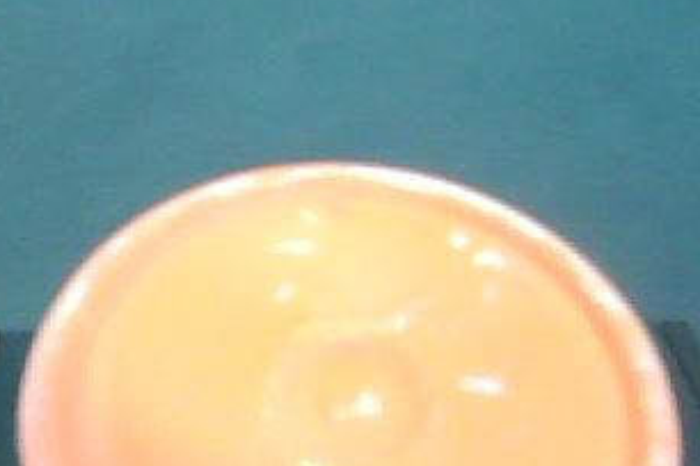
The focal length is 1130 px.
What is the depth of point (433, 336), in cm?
9.0
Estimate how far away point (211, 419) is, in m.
0.08
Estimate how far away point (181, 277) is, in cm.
9.3
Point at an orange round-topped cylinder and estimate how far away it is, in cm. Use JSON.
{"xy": [348, 426], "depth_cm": 8.4}
